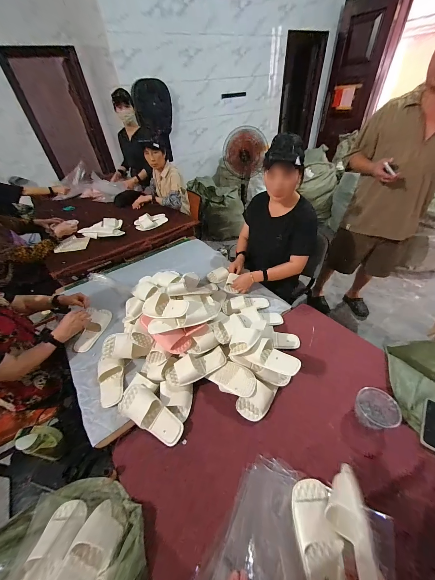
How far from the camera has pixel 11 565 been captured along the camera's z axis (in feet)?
1.754

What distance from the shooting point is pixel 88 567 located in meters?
0.524

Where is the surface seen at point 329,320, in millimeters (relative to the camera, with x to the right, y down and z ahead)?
(542, 149, 1055)

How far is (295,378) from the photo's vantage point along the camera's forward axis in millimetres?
835

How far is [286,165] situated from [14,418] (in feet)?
5.521

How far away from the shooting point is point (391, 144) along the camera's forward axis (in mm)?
1193

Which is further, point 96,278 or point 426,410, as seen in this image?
point 96,278

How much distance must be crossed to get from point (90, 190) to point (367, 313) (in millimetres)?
3020

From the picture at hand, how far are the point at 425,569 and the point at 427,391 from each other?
0.478 meters

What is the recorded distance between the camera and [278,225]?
120.6 centimetres

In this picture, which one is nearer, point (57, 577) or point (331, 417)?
point (57, 577)

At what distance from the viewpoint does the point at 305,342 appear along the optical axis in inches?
38.32

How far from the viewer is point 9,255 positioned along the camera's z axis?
127.2cm

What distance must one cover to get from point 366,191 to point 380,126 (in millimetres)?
329

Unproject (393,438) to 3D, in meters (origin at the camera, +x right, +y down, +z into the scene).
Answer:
(0.554, 0.468, 0.686)

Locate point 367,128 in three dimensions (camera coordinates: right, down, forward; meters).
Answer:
(0.862, -0.924, 1.248)

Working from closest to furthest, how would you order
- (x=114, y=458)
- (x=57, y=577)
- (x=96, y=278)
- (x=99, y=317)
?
(x=57, y=577) → (x=114, y=458) → (x=99, y=317) → (x=96, y=278)

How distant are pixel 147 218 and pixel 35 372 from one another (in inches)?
46.08

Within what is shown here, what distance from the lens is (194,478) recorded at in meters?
0.644

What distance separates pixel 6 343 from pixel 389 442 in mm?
1393

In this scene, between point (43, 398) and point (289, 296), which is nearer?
point (43, 398)

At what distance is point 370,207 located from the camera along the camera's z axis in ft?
4.551

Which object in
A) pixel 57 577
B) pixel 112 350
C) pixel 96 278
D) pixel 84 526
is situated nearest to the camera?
pixel 57 577
